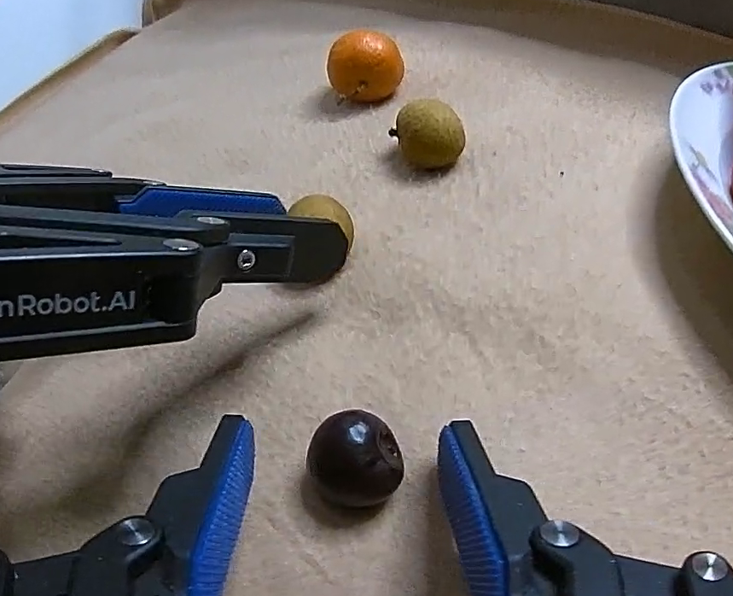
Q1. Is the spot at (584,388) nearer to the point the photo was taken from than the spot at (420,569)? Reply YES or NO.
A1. NO

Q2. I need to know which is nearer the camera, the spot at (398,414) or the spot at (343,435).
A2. spot at (343,435)

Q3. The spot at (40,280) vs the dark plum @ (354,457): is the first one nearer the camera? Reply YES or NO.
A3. YES

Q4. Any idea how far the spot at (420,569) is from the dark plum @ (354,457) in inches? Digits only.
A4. 1.3

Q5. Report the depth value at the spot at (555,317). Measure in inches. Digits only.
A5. 6.0

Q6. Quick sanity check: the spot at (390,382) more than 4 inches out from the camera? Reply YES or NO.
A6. YES

